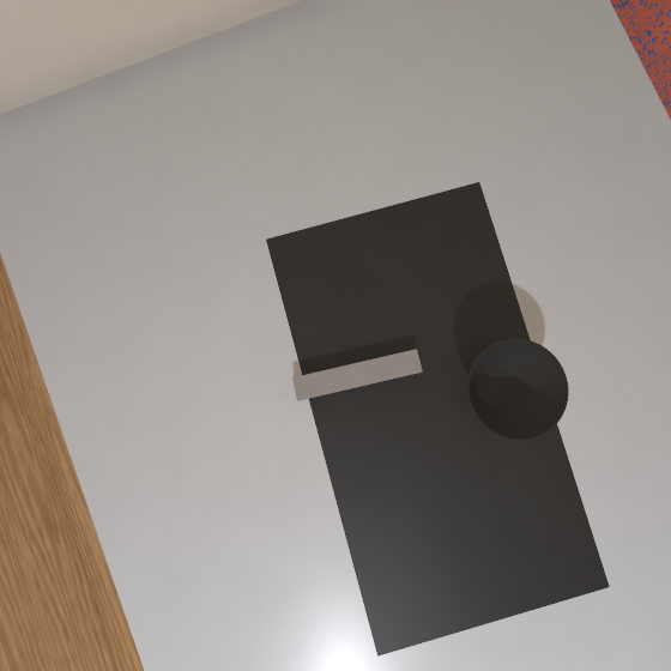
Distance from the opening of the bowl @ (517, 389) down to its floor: 0.050 metres
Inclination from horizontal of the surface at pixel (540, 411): 63 deg
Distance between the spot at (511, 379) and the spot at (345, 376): 0.191 metres
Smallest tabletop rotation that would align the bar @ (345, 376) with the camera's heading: 76 deg
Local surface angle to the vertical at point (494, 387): 90 deg
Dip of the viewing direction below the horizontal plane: 85 deg
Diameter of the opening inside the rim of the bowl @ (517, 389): 0.099 metres
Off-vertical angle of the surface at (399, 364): 90 deg
